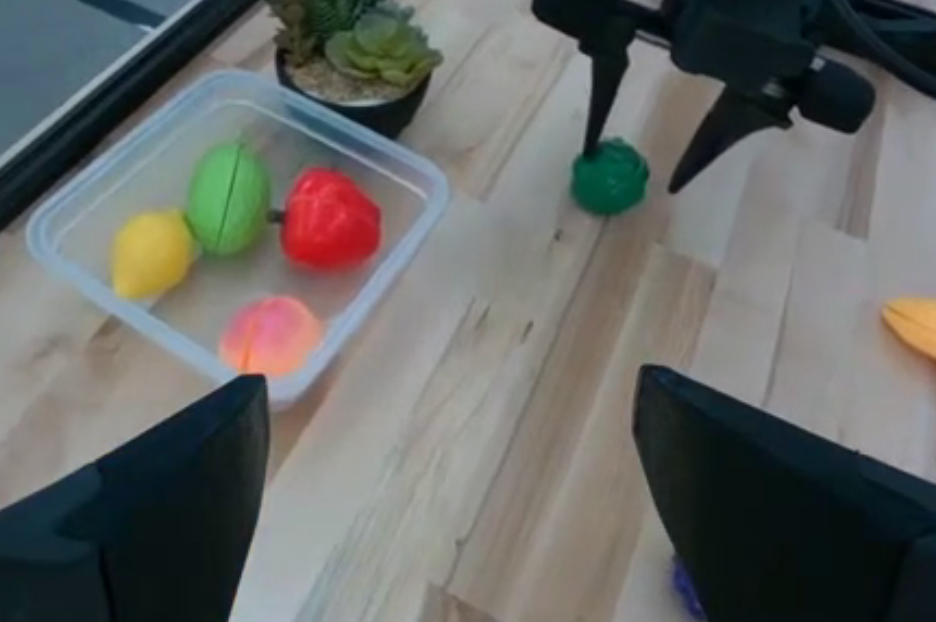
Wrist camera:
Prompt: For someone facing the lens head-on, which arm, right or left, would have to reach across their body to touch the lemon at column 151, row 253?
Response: left

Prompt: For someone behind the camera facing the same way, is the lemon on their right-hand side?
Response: no

